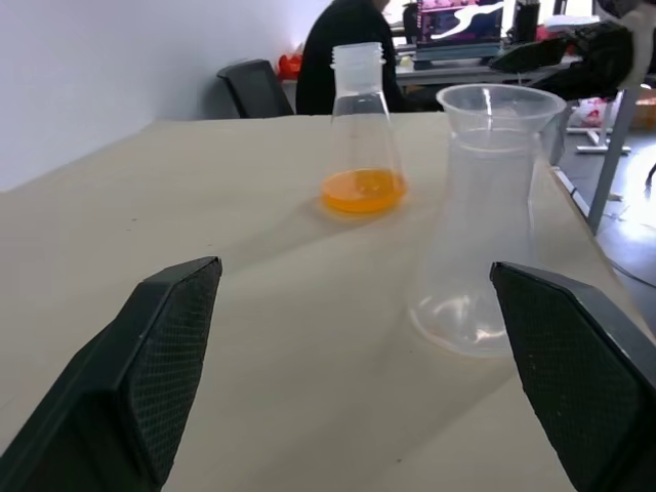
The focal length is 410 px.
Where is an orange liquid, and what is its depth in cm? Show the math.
Position in the image: (363, 190)
Opposite edges: (363, 169), (363, 212)
Apparent size = 212 - 169 = 43 px
Real size ≈ 4.4 cm
Distance = focal length × real size / apparent size = 410 × 4.4 / 43 = 42.0 cm
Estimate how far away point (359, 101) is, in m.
0.362
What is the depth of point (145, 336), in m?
0.062
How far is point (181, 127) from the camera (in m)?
0.865
